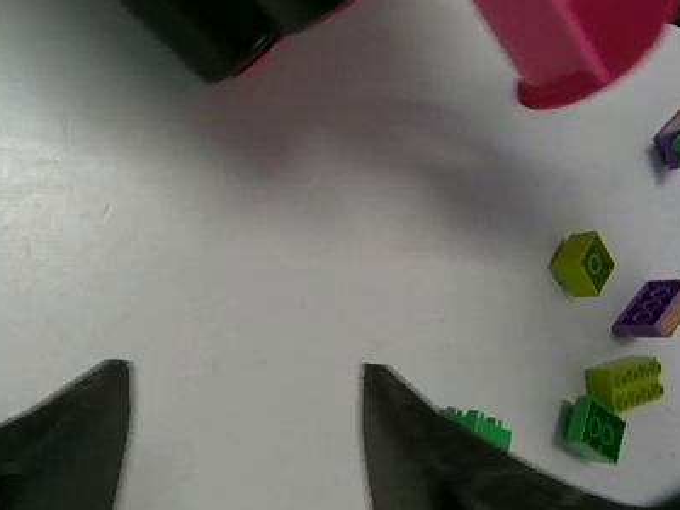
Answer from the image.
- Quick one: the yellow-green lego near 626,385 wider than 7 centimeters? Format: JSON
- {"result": false}
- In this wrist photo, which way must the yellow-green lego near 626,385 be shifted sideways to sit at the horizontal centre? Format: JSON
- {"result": "left"}
